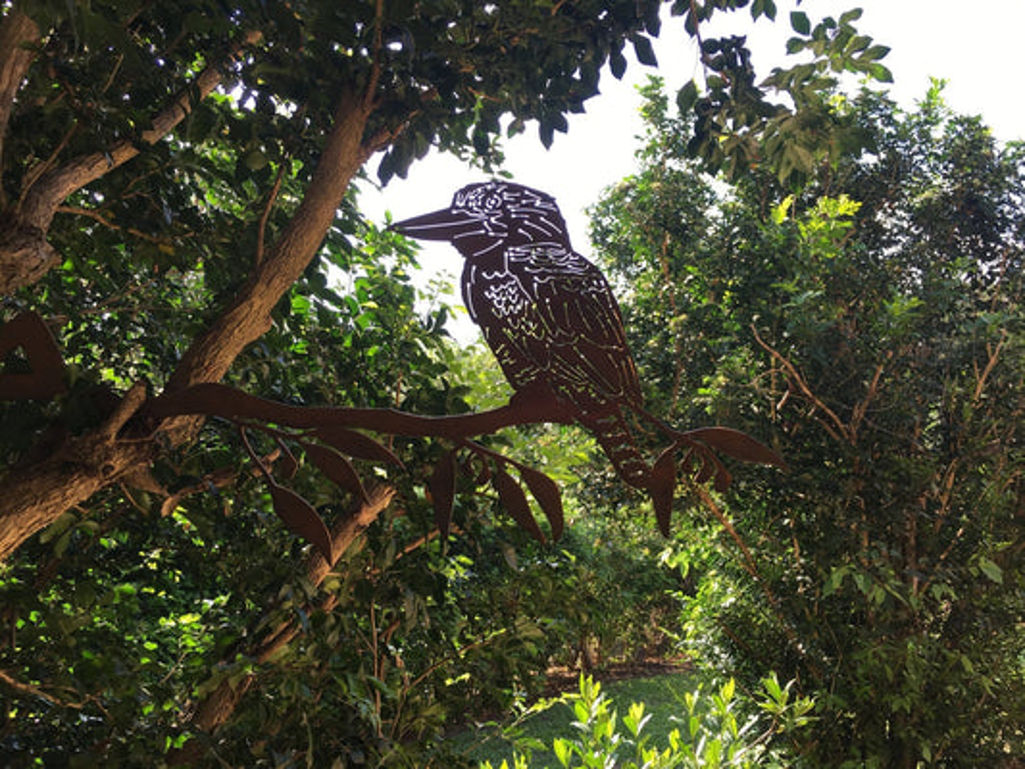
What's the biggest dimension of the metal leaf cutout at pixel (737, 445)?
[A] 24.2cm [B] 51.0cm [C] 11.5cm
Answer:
C
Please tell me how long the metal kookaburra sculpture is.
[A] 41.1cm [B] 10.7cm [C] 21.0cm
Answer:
A
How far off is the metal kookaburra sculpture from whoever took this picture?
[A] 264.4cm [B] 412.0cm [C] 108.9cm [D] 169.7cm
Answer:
C
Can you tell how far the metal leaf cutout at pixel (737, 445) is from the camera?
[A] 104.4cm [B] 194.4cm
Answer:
A
